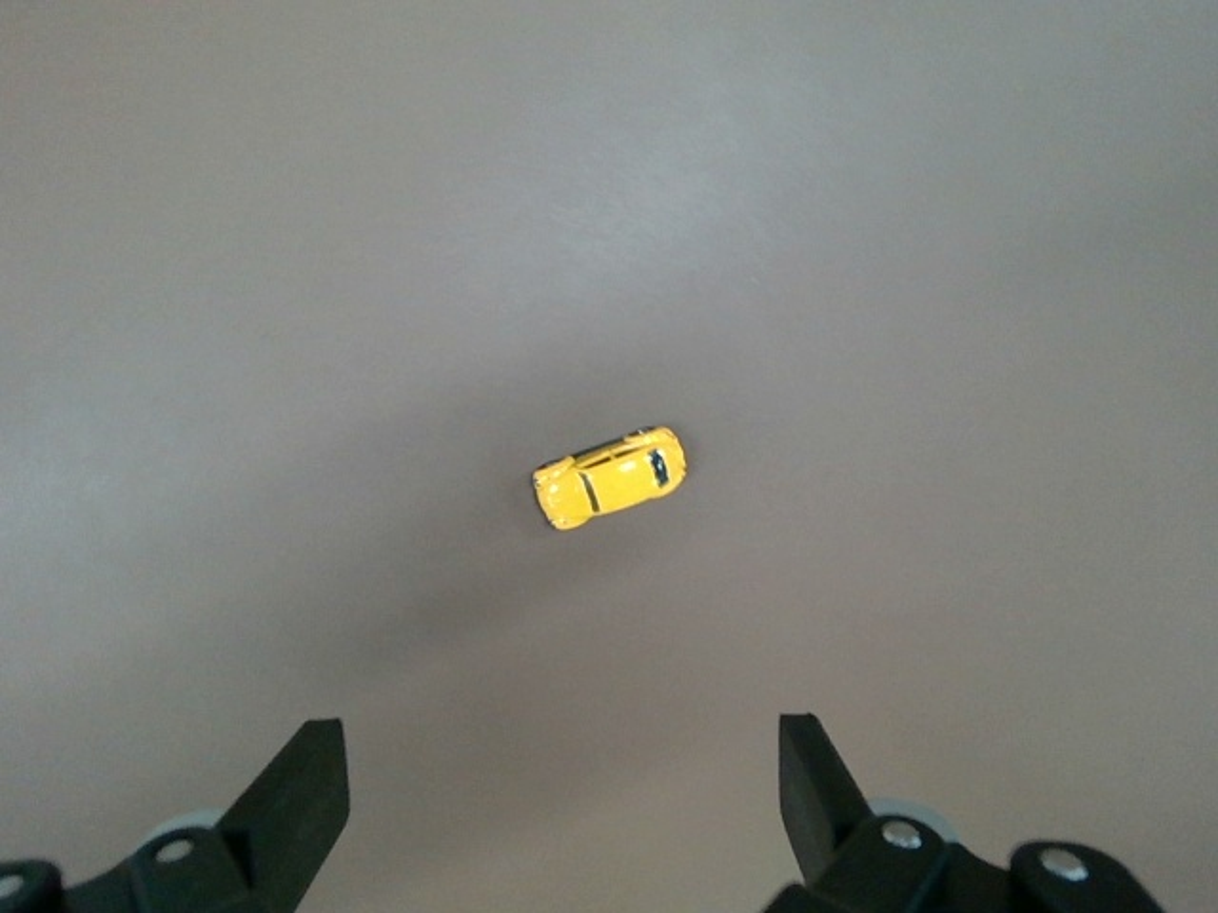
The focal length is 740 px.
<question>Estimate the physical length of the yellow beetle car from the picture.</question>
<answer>~0.105 m</answer>
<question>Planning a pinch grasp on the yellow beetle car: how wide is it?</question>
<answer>~0.047 m</answer>
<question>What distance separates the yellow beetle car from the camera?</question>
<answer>~0.502 m</answer>
